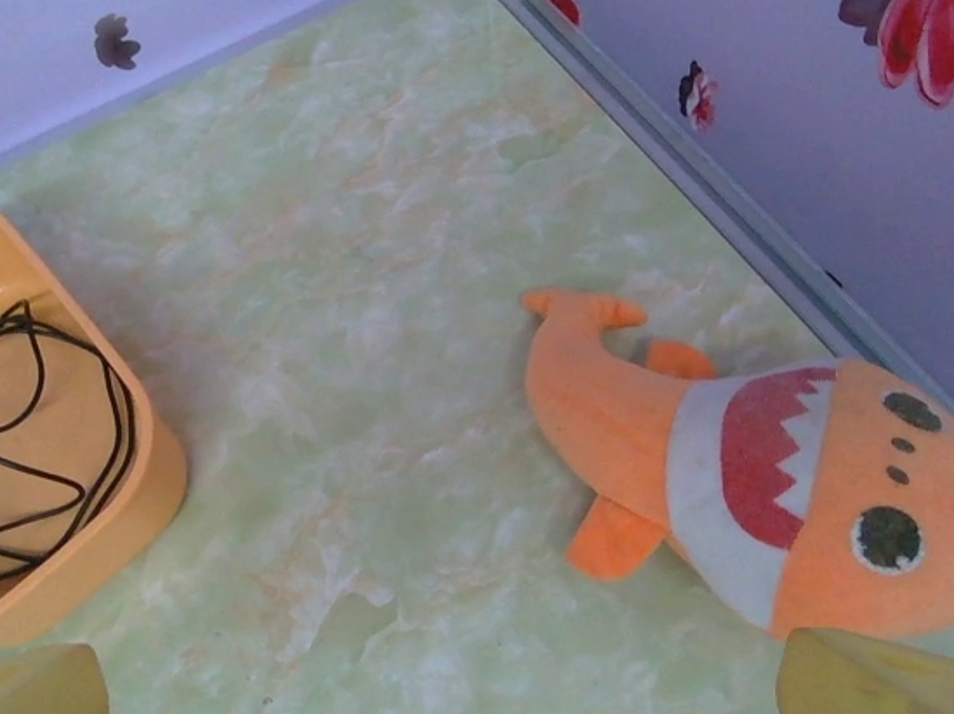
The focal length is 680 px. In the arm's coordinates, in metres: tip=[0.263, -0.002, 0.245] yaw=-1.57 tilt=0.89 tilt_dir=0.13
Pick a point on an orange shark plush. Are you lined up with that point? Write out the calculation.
Orange shark plush: at (753, 475)
Going straight down, the gripper lands at: (520, 709)
Error right in the picture ≈ 0.095 m
Error up in the picture ≈ 0.076 m
Picture right, in the arm's axes = (cos(yaw), sin(yaw)) = (cos(-1.57), sin(-1.57)) = (0.001, -1.000)
Picture up, in the arm's axes = (-sin(yaw), cos(yaw)) = (1.000, 0.001)
Move = error right × picture right + error up × picture up = 0.095 × (0.001, -1.000) + 0.076 × (1.000, 0.001) = (0.076, -0.095) m
New position = tip + move = (0.263, -0.002) + (0.076, -0.095) = (0.339, -0.097) m
Distance to move = √(0.076² + (-0.095)²) = 0.122 m
Lined up (within 0.02 m)? 0.122 ≥ 0.02, so no
